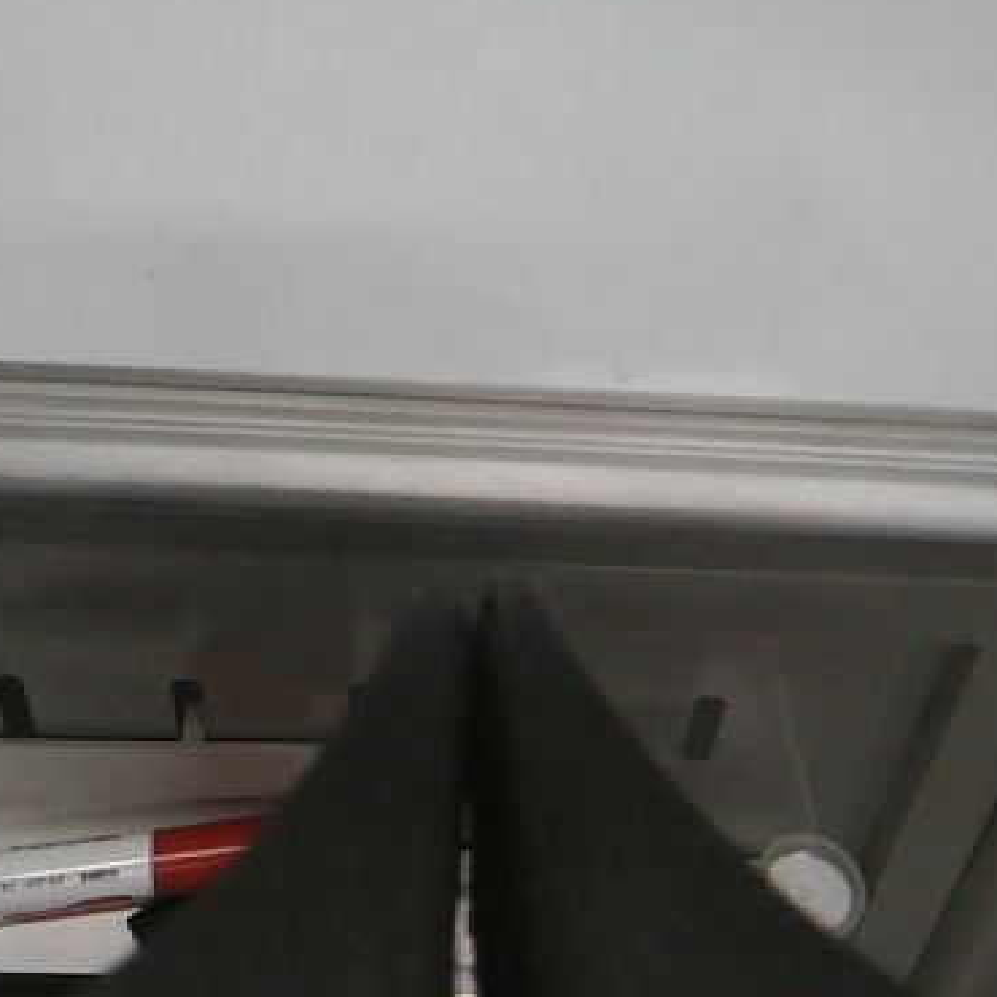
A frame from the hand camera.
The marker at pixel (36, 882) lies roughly 8.8 inches from the fingertips.
